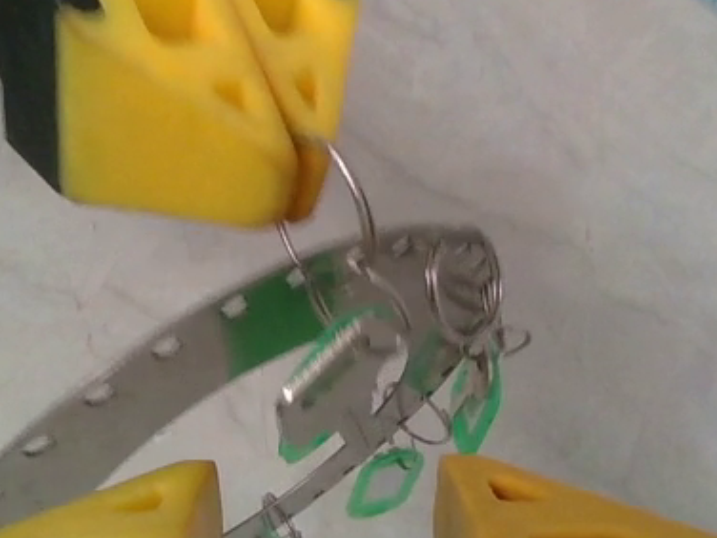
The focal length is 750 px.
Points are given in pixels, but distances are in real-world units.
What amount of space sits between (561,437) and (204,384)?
322 mm

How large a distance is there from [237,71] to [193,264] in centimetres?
33.5

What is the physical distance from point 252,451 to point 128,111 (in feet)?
0.974

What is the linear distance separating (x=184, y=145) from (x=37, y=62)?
2.8 centimetres

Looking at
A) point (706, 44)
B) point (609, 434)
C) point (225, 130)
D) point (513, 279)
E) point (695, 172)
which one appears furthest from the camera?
point (706, 44)

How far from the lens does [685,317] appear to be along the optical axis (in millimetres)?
455

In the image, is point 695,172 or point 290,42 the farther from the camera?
point 695,172

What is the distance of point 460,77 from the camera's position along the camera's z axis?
0.545 meters

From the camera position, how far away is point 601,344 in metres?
0.437

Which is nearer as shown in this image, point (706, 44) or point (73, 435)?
point (73, 435)

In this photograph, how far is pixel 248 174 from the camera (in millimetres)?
104

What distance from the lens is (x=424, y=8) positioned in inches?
22.98

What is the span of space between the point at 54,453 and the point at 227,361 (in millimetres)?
30

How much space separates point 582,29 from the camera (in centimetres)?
59.3

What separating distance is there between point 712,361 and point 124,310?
33.2cm

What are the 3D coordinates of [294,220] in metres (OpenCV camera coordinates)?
(-0.010, -0.007, 0.111)

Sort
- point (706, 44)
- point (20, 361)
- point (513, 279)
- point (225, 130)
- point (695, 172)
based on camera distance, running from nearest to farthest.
1. point (225, 130)
2. point (20, 361)
3. point (513, 279)
4. point (695, 172)
5. point (706, 44)

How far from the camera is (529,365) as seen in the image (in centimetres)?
42.3

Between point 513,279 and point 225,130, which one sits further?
point 513,279

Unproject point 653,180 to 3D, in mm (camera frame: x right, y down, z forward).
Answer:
(198, -61, 513)

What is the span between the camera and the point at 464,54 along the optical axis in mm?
559

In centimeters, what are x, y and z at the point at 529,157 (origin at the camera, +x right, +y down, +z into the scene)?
(11.5, -7.6, 51.0)

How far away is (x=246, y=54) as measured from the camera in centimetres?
10.5
